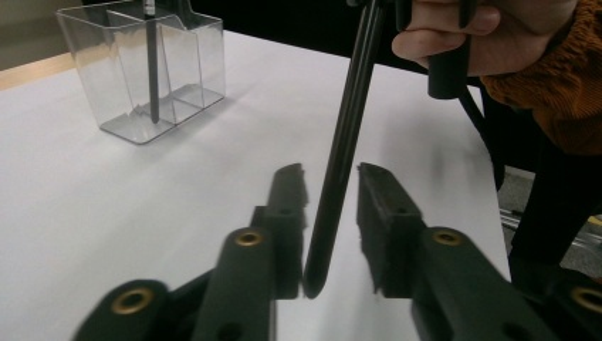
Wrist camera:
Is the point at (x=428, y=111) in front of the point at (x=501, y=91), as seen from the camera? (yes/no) no
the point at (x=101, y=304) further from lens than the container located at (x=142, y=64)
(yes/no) no
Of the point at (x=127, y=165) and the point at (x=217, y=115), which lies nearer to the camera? the point at (x=127, y=165)
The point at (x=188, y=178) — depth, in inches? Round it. 10 in
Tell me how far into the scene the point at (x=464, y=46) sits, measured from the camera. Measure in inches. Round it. 7 in
